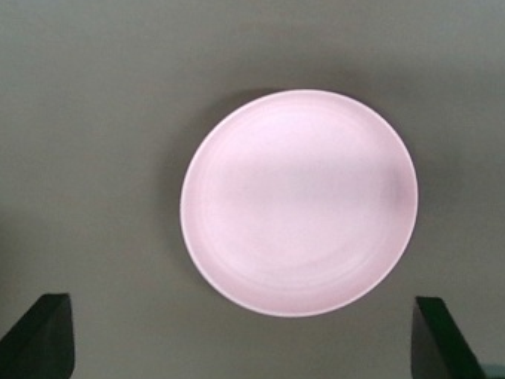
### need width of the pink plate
0.196 metres.

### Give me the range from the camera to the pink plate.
0.489 metres.

